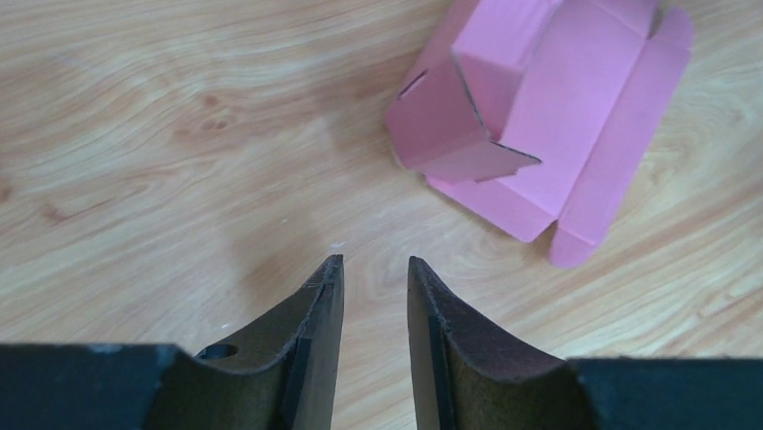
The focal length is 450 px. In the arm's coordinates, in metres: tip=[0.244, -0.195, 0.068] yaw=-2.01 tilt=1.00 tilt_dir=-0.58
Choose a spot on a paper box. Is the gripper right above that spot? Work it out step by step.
Paper box: at (544, 76)
Spot straight below the gripper: (346, 262)
Gap right in the image ≈ 0.101 m
Gap up in the image ≈ 0.097 m
Image right, in the arm's axes = (cos(yaw), sin(yaw)) = (cos(-2.01), sin(-2.01)) = (-0.425, -0.905)
Image up, in the arm's axes = (-sin(yaw), cos(yaw)) = (0.905, -0.425)
Move = gap right * image right + gap up * image up = 0.101 * (-0.425, -0.905) + 0.097 * (0.905, -0.425) = (0.045, -0.133) m
Target = tip + move = (0.244, -0.195) + (0.045, -0.133) = (0.289, -0.328) m
Length of the move = sqrt(0.045^2 + (-0.133)^2) = 0.140 m
Lined up (within 0.02 m)? 0.140 >= 0.02, so no
